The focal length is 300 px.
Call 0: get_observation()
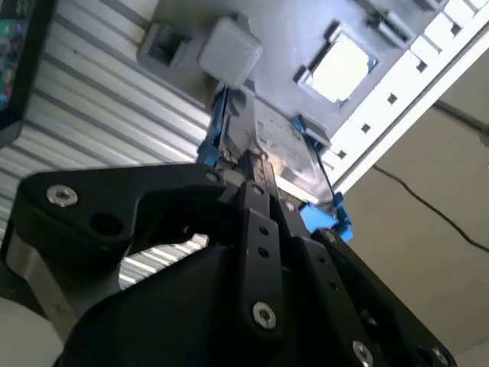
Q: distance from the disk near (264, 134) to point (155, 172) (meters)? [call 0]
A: 0.145
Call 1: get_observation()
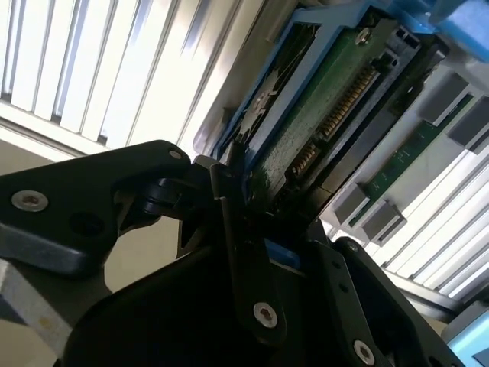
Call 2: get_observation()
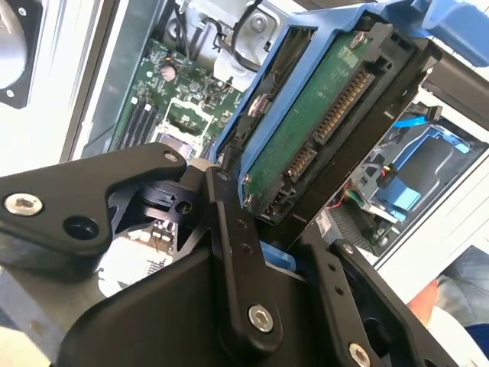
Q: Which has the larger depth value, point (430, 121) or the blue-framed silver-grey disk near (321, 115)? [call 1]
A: point (430, 121)
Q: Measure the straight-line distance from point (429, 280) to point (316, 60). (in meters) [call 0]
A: 1.950
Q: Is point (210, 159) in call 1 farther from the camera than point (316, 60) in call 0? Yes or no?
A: no
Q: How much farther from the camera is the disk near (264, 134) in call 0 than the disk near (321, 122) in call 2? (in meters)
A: 0.135
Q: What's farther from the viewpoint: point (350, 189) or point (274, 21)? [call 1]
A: point (350, 189)
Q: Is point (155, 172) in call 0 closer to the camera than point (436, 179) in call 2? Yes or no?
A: yes
